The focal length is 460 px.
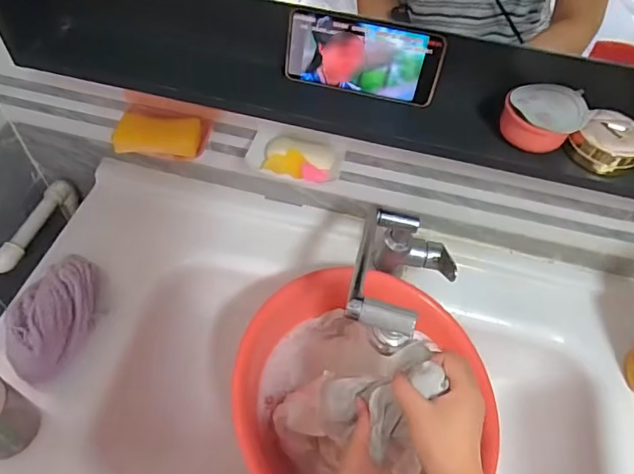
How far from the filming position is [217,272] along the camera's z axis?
751 mm

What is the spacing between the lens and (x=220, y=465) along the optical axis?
2.291ft

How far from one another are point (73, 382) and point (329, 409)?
1.107ft

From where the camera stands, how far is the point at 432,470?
38.6cm

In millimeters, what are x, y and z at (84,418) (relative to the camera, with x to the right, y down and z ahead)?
(-300, 234, 595)

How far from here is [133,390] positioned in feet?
2.124

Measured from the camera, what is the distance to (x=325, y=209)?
0.771 meters

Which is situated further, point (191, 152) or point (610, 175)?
point (191, 152)

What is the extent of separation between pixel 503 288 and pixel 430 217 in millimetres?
165

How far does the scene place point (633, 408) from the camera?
2.098ft

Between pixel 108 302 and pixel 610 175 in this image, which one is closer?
pixel 610 175

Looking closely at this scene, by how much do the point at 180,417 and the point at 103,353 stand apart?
0.150 m

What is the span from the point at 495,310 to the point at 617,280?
0.650 feet

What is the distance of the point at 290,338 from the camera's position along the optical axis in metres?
0.704

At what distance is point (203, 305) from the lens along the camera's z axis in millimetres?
737

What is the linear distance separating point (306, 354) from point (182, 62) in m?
0.489

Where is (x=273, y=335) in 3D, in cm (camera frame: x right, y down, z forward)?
(-6.1, 13.8, 64.2)

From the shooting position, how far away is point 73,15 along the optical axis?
576mm

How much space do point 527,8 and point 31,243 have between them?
0.972 metres

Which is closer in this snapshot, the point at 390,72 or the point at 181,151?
the point at 390,72

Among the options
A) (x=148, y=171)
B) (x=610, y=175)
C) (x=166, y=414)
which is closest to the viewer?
(x=610, y=175)

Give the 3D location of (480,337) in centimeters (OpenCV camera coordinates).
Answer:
(26.0, 16.0, 73.5)

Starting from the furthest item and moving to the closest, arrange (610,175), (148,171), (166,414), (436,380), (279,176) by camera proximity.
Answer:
(148,171)
(166,414)
(279,176)
(610,175)
(436,380)
